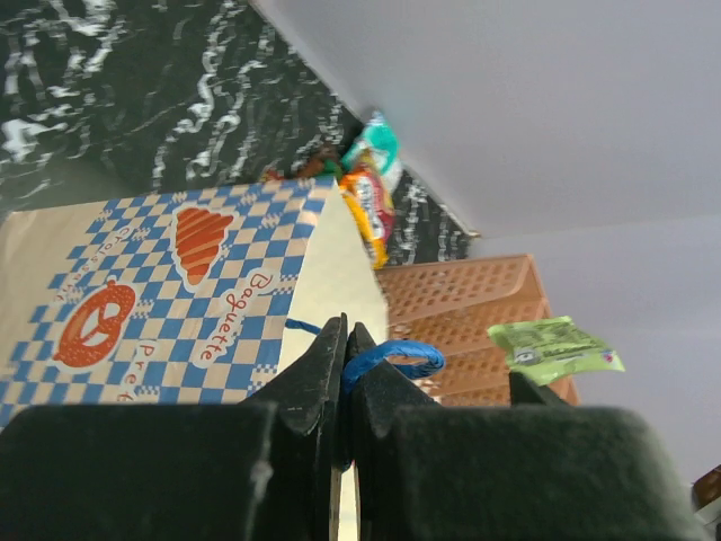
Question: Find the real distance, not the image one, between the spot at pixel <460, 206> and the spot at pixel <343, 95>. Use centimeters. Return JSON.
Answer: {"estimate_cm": 40.6}

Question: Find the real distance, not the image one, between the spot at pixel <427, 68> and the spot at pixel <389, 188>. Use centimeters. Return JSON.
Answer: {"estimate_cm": 20.6}

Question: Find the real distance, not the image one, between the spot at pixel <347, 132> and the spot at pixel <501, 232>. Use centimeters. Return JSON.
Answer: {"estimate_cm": 52.2}

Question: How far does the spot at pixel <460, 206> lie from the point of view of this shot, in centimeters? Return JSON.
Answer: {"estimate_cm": 102.0}

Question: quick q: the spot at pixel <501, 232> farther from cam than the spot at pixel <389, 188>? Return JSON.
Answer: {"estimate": true}

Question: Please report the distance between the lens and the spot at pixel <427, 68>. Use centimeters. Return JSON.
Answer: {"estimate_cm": 69.1}

